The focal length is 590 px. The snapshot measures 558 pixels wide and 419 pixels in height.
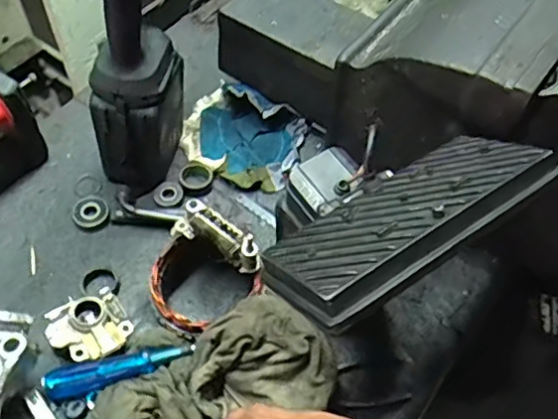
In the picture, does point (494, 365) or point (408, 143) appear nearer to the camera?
point (408, 143)

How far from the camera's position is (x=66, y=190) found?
720 millimetres

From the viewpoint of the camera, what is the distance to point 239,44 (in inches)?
28.12

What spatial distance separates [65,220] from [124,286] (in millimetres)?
116

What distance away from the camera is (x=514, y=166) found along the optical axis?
16.67 inches

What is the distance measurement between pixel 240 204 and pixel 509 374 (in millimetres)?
1194

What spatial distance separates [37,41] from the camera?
3.994ft

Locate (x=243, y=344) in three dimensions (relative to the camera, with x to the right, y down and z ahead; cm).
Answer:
(-3.2, 12.2, 53.3)

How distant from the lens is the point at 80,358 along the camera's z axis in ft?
1.882

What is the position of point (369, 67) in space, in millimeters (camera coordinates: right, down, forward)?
(88, -138, 573)

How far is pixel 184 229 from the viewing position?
1.967 ft

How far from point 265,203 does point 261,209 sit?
11mm

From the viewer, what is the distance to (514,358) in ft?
5.232

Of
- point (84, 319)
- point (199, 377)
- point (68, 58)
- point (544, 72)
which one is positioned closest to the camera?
point (544, 72)

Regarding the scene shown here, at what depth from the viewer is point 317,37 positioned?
673 mm

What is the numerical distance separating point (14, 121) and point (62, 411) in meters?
0.311

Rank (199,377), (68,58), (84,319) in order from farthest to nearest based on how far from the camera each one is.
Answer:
(68,58), (84,319), (199,377)

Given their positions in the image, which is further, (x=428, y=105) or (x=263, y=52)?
(x=263, y=52)

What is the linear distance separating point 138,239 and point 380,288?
1.261ft

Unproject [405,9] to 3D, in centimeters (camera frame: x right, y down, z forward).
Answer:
(13.8, -21.9, 64.5)

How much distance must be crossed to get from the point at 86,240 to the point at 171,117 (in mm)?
173

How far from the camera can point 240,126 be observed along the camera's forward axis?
78.1cm
